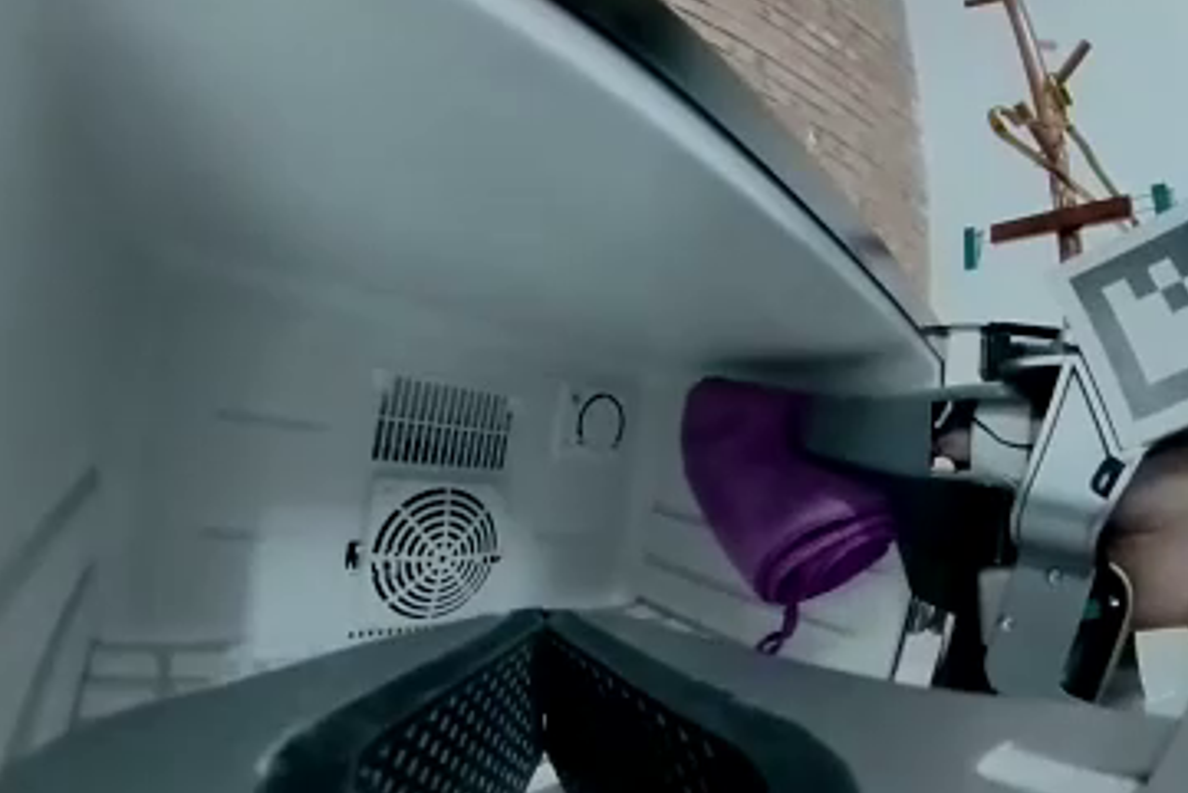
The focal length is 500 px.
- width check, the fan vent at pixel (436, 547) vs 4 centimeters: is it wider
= Yes.
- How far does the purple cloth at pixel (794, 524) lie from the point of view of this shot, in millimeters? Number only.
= 203
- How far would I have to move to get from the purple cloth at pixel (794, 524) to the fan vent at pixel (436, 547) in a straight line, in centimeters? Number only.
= 19.6
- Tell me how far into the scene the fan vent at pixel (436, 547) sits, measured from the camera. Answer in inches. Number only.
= 11.2
